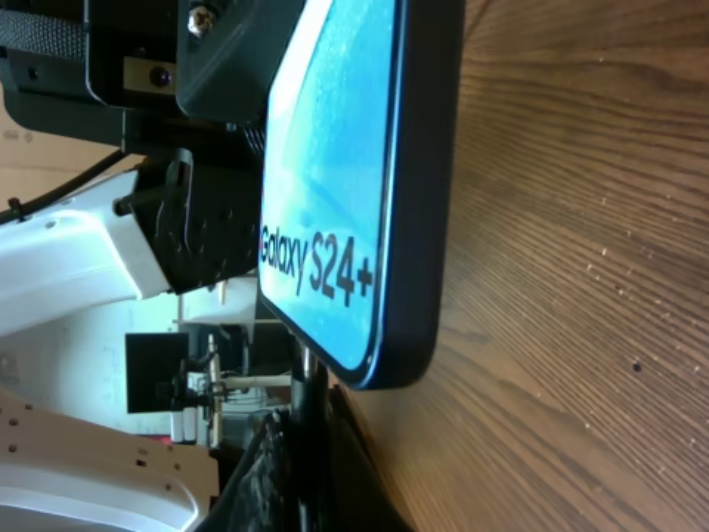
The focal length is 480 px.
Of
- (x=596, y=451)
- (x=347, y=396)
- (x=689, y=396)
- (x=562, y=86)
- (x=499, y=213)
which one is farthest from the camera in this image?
(x=347, y=396)

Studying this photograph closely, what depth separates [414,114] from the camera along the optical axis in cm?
5.1

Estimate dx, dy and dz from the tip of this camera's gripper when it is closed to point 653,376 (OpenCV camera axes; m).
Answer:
(0.124, 0.009, 0.101)

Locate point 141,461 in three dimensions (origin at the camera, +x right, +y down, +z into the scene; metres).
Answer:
(-0.164, 0.150, 0.355)

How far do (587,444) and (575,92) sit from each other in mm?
165

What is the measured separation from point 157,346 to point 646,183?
9.216ft

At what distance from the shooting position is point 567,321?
237 millimetres

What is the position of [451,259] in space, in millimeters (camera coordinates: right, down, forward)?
(66, -5, 335)

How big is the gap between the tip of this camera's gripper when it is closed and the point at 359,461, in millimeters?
24

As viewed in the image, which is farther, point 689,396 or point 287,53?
point 689,396

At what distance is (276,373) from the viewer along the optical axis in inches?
124.41

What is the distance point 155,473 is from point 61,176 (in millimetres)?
594

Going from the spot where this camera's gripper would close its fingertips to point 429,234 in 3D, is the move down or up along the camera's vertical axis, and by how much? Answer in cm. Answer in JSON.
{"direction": "up", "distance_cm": 3.8}

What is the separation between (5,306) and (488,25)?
32.2cm

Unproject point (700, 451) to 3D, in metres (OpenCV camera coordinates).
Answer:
(0.123, 0.066, 0.179)

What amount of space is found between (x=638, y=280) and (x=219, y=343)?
3057mm

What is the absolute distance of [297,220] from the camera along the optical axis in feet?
0.278

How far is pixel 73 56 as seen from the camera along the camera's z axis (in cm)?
17.8

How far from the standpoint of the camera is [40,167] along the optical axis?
73.1 centimetres

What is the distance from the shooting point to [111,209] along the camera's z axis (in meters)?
0.222

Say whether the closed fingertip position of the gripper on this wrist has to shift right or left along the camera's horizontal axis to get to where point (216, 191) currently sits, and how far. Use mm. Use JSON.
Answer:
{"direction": "left", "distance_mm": 56}

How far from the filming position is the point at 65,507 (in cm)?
31.9

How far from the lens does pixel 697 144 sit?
0.183 meters

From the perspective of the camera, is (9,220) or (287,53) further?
(9,220)

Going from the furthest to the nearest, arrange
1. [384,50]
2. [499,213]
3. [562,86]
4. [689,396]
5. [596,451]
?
[499,213] > [562,86] > [596,451] > [689,396] > [384,50]

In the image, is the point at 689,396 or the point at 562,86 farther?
the point at 562,86

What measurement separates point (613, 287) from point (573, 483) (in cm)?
9.5
